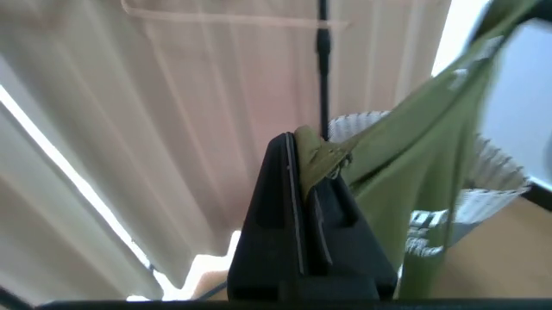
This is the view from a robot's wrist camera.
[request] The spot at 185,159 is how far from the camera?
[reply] 75.2 centimetres from the camera.
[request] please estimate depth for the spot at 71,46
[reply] It's 50.0 centimetres away.
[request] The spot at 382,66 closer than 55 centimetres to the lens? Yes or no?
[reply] No.
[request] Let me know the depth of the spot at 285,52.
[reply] It's roughly 75.5 centimetres from the lens.
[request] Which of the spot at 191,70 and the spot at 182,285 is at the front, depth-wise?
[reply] The spot at 191,70, I think.
